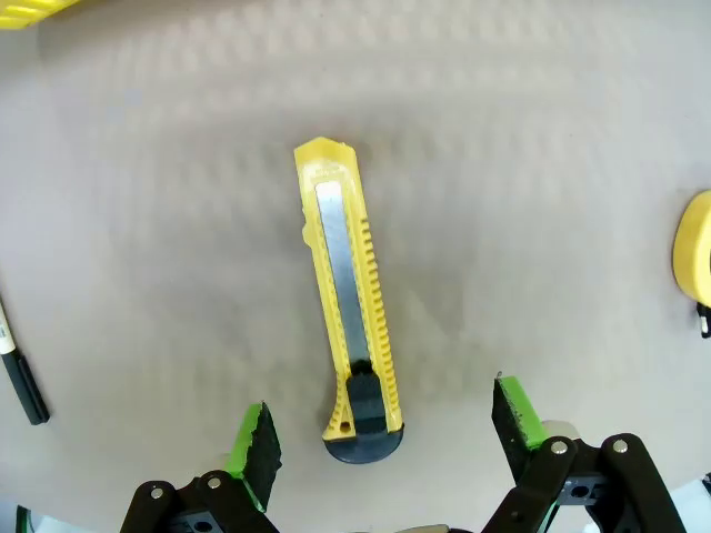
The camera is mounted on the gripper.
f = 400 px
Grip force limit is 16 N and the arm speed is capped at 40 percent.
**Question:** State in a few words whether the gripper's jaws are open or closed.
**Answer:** Open

**Question:** Estimate how far from the lens the round yellow tape measure seen at (696,260) is.
**Answer:** 14.1 cm

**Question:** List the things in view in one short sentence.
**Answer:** In view are a yellow and black utility knife, part of a marker with a black end, part of a round yellow object, a yellow object at the top left corner, and black gripper jaws with green pads on a pale surface.

**Question:** Give the 3D distance separating the yellow-and-black utility knife seen at (346,300) and pixel (157,144).
**Answer:** 10.0 cm

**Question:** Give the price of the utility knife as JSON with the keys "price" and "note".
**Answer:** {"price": null, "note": "The price can't be told from the photo."}

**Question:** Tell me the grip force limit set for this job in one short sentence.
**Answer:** The grip force limit is 16 N.

